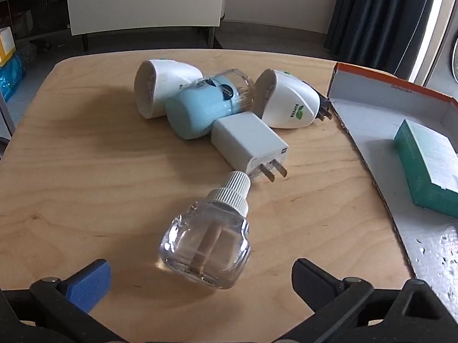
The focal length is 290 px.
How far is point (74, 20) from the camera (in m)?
0.87
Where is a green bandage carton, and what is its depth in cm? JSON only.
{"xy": [433, 168], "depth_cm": 19.5}
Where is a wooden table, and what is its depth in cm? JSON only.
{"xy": [68, 183], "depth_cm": 20.2}
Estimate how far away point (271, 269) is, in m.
0.17
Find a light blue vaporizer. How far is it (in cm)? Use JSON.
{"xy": [200, 110], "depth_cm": 21.0}
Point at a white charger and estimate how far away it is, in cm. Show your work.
Position in the image: (249, 142)
Edges: (221, 118), (272, 169)
Size in pixels = √((272 − 221)² + (169 − 118)²) = 72 px
Actual size ≈ 5.4 cm
Distance from the camera = focal length × actual size ÷ size in pixels = 290 × 5.4 ÷ 72 = 21.8 cm
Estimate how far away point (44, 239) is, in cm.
17.1
